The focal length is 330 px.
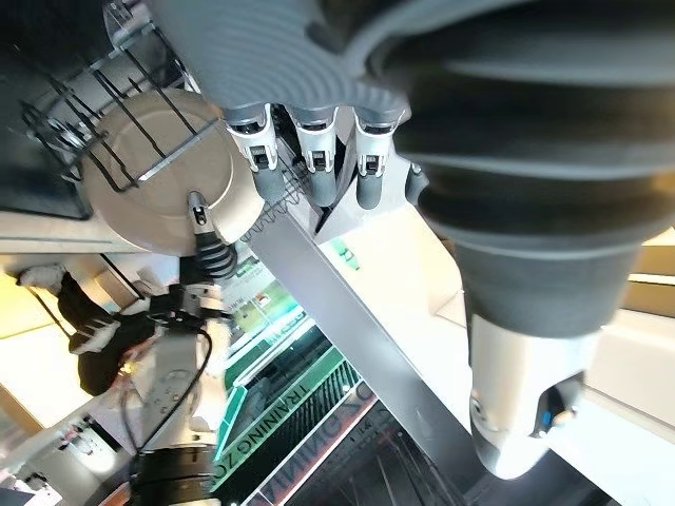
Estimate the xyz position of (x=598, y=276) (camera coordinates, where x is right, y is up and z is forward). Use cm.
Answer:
(5.3, -0.1, 6.9)

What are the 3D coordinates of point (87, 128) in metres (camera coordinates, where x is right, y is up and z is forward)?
(-0.235, 0.131, 0.301)

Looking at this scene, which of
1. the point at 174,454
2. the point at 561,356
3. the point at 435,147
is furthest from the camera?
the point at 174,454

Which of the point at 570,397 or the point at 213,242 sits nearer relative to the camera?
the point at 570,397

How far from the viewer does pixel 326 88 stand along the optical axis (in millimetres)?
76

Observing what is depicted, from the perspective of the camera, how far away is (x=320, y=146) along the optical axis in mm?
146

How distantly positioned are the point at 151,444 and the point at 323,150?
289 millimetres

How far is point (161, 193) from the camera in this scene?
0.312 m

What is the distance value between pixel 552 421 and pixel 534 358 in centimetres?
3.5

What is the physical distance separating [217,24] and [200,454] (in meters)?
0.329

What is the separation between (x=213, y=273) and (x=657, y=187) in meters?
0.351

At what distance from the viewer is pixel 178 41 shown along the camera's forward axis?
0.066 meters

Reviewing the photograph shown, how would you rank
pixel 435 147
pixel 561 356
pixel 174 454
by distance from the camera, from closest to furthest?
pixel 435 147 → pixel 561 356 → pixel 174 454

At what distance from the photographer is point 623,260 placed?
6.8 cm

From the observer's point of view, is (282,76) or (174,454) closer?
(282,76)

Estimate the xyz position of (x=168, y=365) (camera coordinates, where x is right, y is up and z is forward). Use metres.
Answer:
(-0.164, -0.087, 0.307)

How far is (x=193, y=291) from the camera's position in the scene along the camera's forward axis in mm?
334

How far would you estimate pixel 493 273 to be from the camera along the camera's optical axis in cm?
7.5

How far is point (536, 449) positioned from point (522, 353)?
60mm

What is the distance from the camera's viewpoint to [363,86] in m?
0.075

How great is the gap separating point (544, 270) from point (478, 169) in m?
0.026

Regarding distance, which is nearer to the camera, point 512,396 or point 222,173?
point 512,396

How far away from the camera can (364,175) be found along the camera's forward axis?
6.39 inches
